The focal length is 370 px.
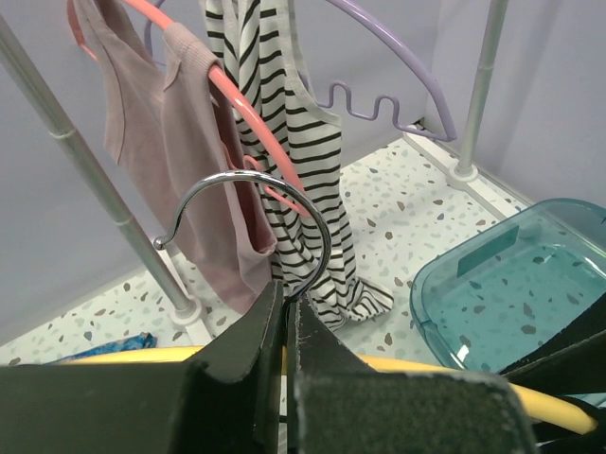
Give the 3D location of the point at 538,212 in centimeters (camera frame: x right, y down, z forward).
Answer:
(37.8, -2.9, 60.3)

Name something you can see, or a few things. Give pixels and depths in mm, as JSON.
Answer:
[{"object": "bold-striped garment", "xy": [303, 162], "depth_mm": 410}]

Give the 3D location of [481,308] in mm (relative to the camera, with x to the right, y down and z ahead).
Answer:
(276, 126, 587)

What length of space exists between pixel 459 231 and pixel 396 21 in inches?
16.34

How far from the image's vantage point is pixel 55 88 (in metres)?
0.48

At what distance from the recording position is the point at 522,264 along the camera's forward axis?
628 millimetres

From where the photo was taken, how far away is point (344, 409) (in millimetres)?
31

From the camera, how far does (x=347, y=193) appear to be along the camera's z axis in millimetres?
783

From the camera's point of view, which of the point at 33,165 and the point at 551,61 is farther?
the point at 551,61

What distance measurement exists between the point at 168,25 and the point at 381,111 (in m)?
0.63

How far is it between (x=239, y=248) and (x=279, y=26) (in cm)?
21.8

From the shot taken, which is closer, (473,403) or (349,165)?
(473,403)

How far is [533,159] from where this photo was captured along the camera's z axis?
714 mm

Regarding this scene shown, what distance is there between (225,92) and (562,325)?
23.11 inches

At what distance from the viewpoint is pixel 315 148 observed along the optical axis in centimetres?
40.3

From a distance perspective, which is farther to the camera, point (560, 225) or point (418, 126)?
point (418, 126)

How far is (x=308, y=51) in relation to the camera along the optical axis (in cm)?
63.7

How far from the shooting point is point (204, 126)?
31.7 centimetres
